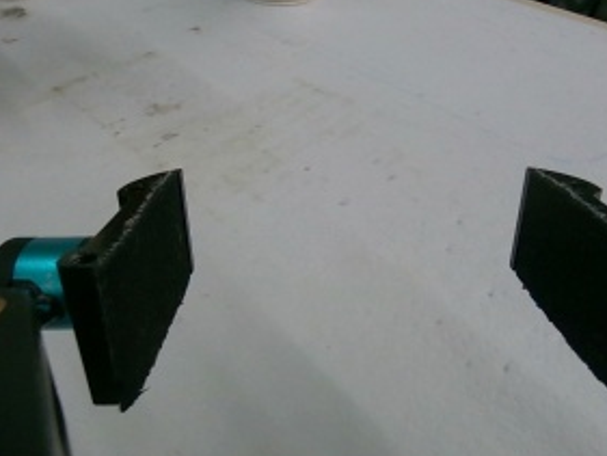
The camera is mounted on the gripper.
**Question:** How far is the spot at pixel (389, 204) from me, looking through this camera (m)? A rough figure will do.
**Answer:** 0.23m

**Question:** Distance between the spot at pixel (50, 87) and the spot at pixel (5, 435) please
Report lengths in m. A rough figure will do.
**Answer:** 0.31m

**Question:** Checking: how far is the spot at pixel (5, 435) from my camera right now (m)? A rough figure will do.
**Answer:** 0.05m

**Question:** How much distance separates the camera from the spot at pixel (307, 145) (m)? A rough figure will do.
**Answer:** 0.26m

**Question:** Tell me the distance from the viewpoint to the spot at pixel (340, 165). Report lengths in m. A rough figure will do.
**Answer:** 0.25m

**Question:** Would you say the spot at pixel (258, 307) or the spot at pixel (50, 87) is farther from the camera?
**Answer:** The spot at pixel (50, 87)

